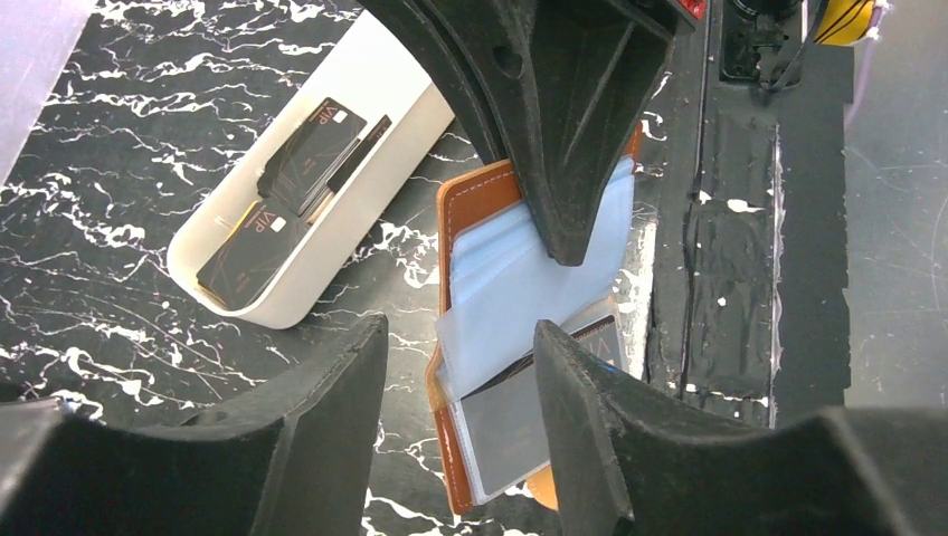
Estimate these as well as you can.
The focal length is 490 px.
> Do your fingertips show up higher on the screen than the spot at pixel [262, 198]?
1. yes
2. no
2
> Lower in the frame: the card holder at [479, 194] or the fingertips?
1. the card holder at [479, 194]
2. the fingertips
2
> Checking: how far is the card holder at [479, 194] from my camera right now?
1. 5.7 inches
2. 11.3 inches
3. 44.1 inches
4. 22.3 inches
1
